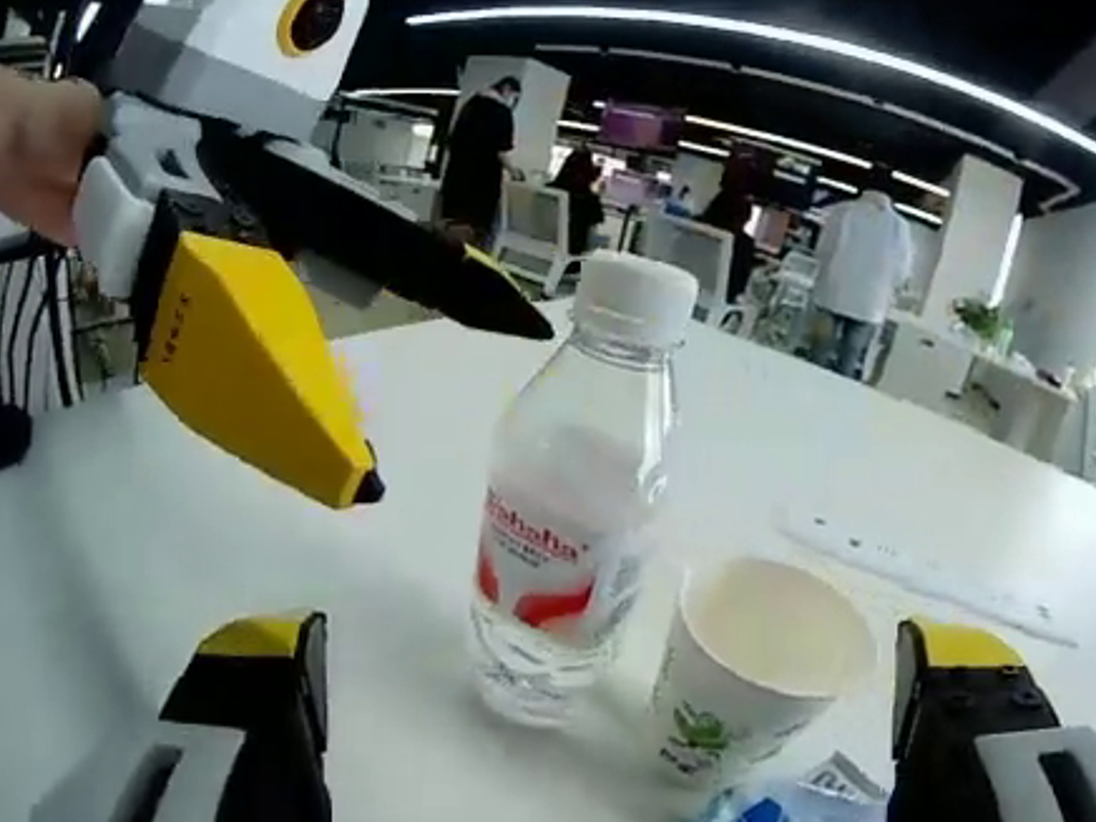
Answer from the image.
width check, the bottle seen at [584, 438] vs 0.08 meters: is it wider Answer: no
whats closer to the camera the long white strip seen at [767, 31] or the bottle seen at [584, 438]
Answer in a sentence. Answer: Depth-wise, of the long white strip seen at [767, 31] and the bottle seen at [584, 438], the nearer is the bottle.
